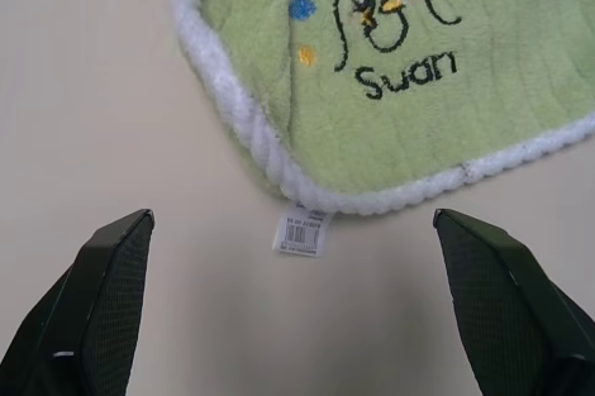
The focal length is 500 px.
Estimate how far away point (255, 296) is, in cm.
20.6
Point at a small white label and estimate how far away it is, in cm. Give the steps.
Pixel: (300, 233)
Opposite edges: (278, 226), (324, 240)
Apparent span = √((324 − 278)² + (240 − 226)²) = 48 px
Physical span ≈ 2.0 cm
Distance from the camera = focal length × physical span ÷ apparent span = 500 × 2.0 ÷ 48 = 20.8 cm
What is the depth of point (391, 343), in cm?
21.3
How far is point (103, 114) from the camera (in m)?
0.20
